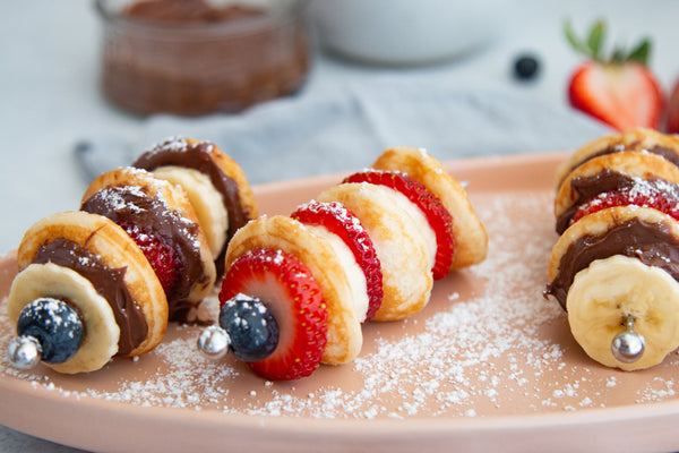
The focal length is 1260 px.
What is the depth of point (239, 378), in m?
0.337
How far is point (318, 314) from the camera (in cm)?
32.3
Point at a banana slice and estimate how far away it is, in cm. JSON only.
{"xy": [83, 302], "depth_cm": 32.2}
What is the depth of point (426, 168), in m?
0.375
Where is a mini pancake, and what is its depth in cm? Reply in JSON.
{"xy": [111, 258], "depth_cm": 32.4}
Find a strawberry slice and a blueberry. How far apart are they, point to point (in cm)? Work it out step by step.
Strawberry slice: at (284, 308), depth: about 32.3 cm
Blueberry: at (249, 327), depth: about 31.8 cm
Gap across the image: about 1.0 cm
Depth gap = 32.3 - 31.8 = 0.5 cm
Distance = sqrt(gap across the image^2 + depth gap^2) = sqrt(1.0^2 + 0.5^2) = 1.1 cm
